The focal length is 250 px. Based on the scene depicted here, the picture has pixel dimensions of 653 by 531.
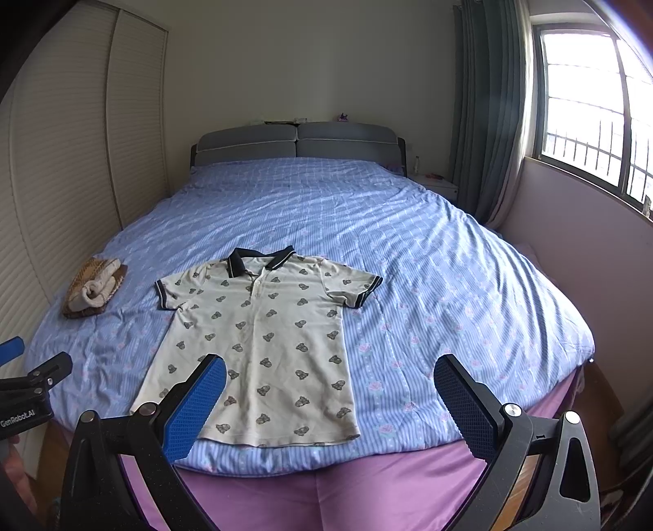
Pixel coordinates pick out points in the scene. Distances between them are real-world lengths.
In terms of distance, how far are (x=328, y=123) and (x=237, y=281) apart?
1937 millimetres

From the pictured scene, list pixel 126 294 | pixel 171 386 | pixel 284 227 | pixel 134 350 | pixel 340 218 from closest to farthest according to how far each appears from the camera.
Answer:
1. pixel 171 386
2. pixel 134 350
3. pixel 126 294
4. pixel 284 227
5. pixel 340 218

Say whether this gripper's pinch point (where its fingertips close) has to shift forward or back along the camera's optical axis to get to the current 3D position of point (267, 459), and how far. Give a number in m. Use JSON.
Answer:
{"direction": "forward", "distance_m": 0.148}

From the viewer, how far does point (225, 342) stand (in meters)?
0.44

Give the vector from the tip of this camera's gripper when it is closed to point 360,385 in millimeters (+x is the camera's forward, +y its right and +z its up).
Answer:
(255, 48, -134)

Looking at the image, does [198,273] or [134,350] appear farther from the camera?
[198,273]

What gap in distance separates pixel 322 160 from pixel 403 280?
149.3 cm

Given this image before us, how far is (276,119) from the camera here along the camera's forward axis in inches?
77.61

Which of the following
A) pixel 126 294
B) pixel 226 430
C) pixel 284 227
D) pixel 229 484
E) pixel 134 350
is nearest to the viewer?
pixel 229 484

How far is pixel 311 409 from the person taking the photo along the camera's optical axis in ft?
1.16

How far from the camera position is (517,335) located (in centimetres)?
46.2

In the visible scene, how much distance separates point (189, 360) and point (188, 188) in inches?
60.87

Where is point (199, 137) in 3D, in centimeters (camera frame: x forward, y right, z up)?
(194.3, -129.4, 141.8)

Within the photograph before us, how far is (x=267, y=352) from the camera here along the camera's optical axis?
438mm

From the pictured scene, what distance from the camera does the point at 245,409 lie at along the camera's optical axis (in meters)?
0.34

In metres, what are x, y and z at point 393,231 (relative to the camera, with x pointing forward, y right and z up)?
(0.837, 0.215, 0.171)

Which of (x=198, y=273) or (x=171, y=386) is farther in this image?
(x=198, y=273)

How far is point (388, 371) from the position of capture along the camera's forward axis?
416 mm

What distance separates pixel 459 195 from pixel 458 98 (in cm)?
104.5

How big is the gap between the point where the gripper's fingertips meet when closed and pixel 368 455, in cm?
25.4

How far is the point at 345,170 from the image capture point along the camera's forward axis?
64.19 inches

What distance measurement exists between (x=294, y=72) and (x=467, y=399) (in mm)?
2600

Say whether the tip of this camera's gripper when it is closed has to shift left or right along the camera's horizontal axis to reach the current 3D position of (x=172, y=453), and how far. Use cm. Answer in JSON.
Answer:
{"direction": "left", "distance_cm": 5.3}

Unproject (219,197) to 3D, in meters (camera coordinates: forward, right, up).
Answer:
(1.229, -0.610, 0.460)

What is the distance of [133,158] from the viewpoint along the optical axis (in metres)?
1.44

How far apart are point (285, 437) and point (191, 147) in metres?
2.45

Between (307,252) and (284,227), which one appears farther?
(284,227)
